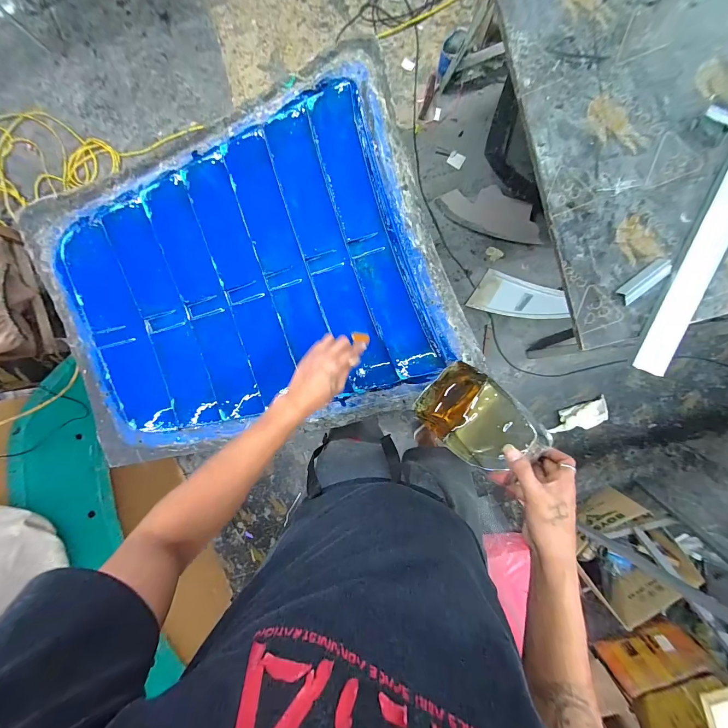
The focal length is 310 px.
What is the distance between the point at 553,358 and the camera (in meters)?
1.330

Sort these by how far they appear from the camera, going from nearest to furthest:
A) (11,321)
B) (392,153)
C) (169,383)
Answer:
1. (392,153)
2. (169,383)
3. (11,321)

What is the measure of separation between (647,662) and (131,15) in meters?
3.539

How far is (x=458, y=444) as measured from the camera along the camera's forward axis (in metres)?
0.509

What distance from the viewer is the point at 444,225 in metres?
1.363

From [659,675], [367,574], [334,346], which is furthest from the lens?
[659,675]

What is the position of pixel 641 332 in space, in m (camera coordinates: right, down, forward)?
(0.462, -0.053, 0.510)

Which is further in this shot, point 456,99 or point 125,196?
point 456,99

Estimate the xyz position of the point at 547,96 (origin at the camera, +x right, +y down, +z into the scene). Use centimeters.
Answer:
(30.3, -44.1, 50.5)

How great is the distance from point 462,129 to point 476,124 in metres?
0.057

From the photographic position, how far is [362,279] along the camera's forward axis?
0.617 m

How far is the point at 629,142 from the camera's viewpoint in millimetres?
500

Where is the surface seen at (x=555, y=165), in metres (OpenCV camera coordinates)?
(0.317, -0.328, 0.508)

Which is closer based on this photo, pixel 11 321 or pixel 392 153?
pixel 392 153

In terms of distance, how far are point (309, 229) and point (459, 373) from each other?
1.345 feet

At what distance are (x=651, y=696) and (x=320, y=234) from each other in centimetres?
207.8

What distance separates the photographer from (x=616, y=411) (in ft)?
4.364

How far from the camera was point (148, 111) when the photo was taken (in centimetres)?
138.2

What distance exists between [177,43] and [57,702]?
213.9 cm

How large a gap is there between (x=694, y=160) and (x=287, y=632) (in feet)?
2.703

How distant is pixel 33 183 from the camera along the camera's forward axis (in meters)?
1.426

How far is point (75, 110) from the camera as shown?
1388 millimetres

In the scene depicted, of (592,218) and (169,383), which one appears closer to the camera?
(592,218)
